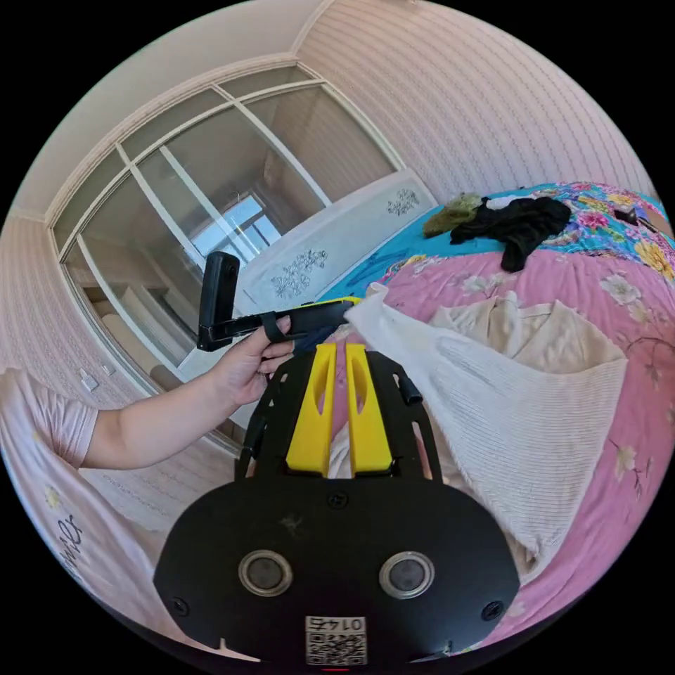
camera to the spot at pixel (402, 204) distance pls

132.8 cm.

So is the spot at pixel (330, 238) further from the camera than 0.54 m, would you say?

Yes.

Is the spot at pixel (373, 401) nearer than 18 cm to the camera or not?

Yes.

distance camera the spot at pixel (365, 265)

125.0 cm.

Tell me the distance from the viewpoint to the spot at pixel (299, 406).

7.8 cm.

